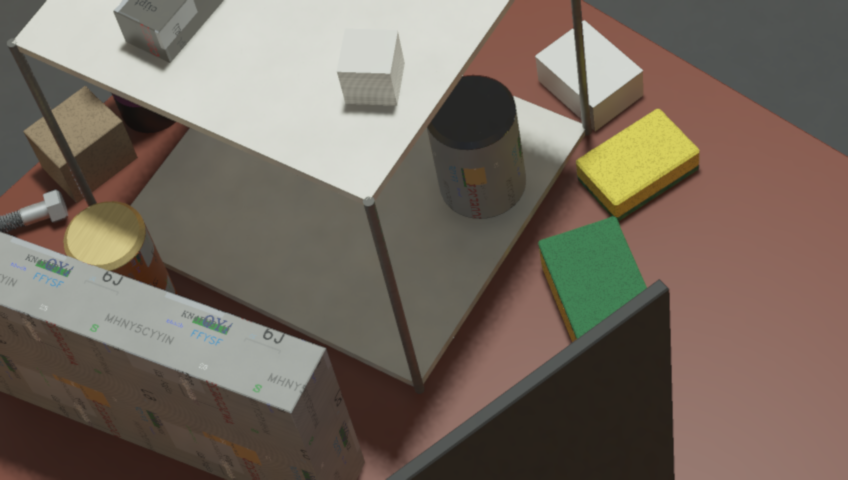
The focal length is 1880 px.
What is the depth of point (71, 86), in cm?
273.4
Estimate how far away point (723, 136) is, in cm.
160.4
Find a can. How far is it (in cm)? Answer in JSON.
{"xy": [478, 148], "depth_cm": 148.9}
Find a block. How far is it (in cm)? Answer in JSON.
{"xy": [603, 75], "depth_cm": 161.0}
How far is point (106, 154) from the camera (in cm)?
163.5
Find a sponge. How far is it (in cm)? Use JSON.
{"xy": [590, 273], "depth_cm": 150.5}
